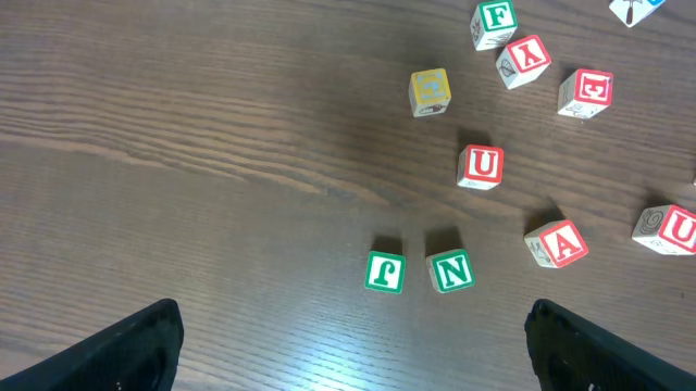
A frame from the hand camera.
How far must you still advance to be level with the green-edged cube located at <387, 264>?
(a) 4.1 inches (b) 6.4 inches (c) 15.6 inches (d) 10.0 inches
b
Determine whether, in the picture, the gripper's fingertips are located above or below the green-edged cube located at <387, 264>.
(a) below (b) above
a
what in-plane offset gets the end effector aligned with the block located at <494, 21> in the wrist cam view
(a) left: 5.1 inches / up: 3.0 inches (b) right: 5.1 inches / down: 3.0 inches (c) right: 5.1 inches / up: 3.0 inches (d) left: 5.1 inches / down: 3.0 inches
c
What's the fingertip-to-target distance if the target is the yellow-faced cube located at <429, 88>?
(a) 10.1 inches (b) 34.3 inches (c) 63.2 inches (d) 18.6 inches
a
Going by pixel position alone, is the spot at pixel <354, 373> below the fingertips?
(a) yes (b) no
a
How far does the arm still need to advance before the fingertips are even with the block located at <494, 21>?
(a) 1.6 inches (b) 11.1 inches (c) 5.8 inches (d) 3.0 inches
b
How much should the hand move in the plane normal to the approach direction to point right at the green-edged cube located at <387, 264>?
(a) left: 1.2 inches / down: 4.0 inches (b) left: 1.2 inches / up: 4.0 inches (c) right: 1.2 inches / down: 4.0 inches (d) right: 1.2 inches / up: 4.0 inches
c
